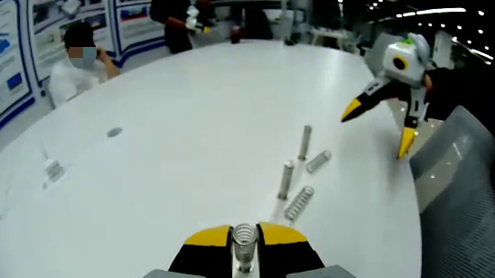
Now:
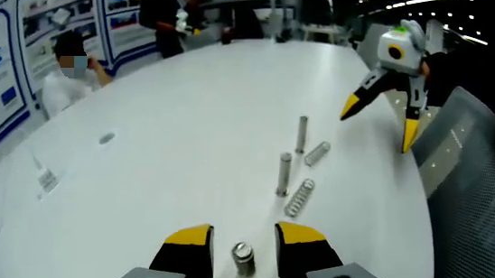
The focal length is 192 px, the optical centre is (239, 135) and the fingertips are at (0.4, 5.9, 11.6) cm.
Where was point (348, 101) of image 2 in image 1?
[350, 105]
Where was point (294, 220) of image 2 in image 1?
[291, 223]
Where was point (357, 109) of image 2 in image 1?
[358, 113]
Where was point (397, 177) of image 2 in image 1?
[392, 185]
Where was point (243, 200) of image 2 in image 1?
[246, 202]
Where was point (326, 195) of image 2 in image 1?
[324, 201]
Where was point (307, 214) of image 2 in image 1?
[304, 218]
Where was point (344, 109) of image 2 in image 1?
[345, 112]
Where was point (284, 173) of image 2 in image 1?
[286, 179]
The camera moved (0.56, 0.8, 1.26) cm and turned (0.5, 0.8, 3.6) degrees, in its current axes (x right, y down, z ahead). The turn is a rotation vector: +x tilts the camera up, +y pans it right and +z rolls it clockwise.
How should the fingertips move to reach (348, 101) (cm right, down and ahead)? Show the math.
Same point in image 1: (350, 105)
Lens distortion: too large to triangulate
Depth by eye ~ 27.5 cm
Right of the camera ~ 17.8 cm
Down from the camera ~ -5.6 cm
From the fingertips = (right, down, depth) - fingertips = (17.8, -5.6, 27.5) - (0.4, 5.9, 11.6) = (17.4, -11.5, 15.9) cm
Would the fingertips close on that exact spot? no
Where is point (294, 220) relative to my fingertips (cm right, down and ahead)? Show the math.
Same point in image 1: (291, 223)
Lens distortion: too large to triangulate
Depth by eye ~ 18.8 cm
Right of the camera ~ 6.0 cm
Down from the camera ~ 9.3 cm
From the fingertips = (right, down, depth) - fingertips = (6.0, 9.3, 18.8) - (0.4, 5.9, 11.6) = (5.6, 3.4, 7.2) cm
Would the fingertips close on that exact spot? no
